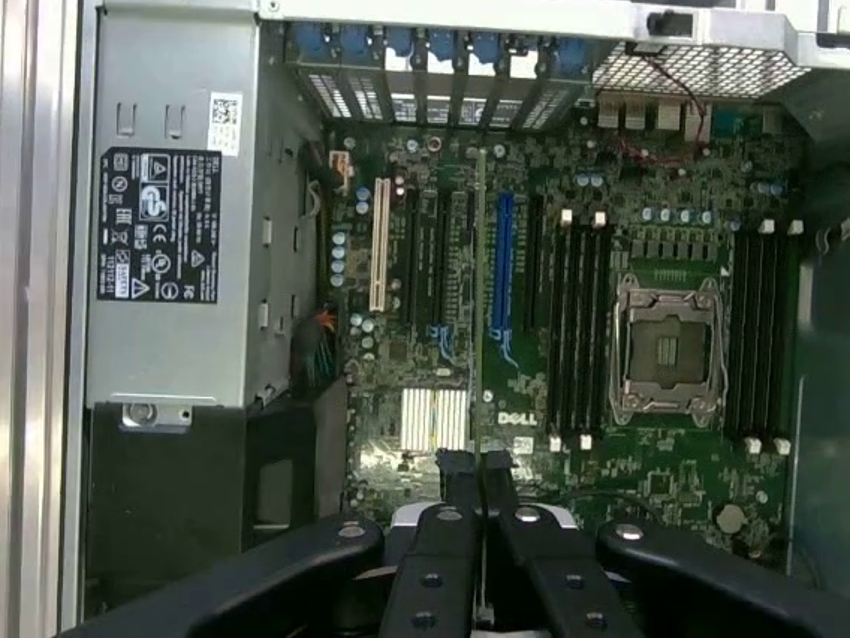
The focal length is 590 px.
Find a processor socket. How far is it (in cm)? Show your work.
Location: (666, 342)
Endpoints: (665, 412), (672, 290)
Apparent size = √((672 - 665)² + (412 - 290)²) = 122 px
True size ≈ 8.2 cm
Distance from the camera = focal length × true size / apparent size = 590 × 8.2 / 122 = 39.7 cm
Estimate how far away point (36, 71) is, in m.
0.397
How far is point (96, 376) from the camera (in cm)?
24.4
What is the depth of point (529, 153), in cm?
39.7
